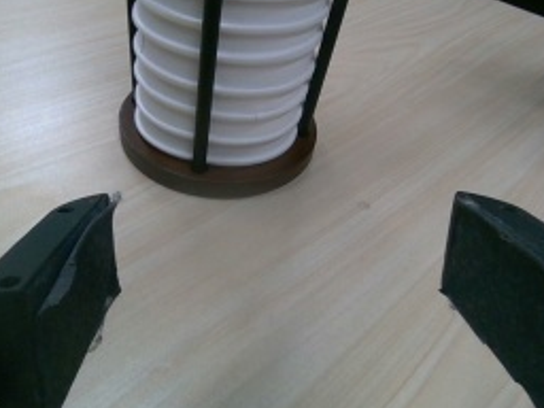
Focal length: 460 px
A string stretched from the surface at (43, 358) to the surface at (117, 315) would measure 10.5 cm.
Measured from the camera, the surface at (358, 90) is 31.9 cm away.
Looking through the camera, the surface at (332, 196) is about 23.5 cm away.
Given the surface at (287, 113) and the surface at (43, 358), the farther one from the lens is the surface at (287, 113).
